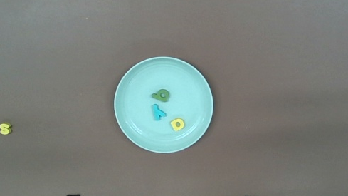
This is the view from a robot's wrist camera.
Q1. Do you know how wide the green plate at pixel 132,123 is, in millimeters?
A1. 201

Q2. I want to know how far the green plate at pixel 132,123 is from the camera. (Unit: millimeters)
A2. 580

